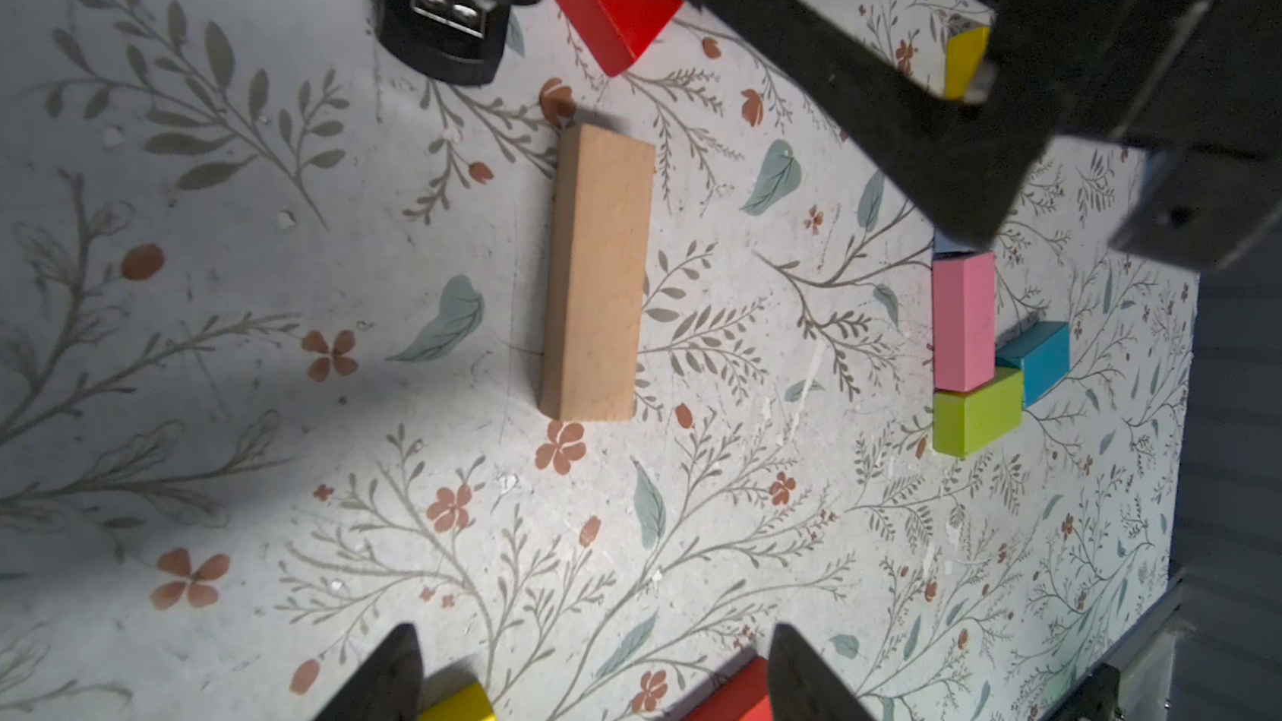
Looking at the wood block near column 605, row 164, how wide is it? Tell me briefly. Answer: My estimate is 1.1 inches.
Could you estimate how far the wood block near column 605, row 164 is from the camera? Tell me briefly. Answer: 5.4 inches, roughly.
